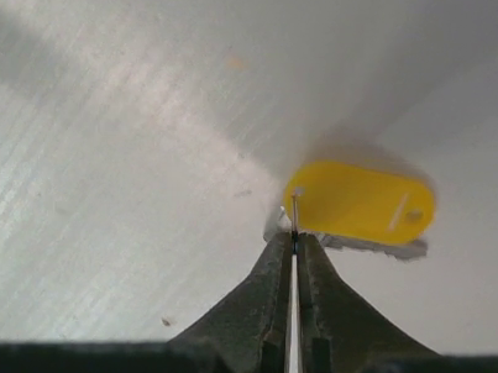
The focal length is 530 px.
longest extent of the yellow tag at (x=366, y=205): 0.047 meters
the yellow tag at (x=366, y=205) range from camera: 0.162 meters
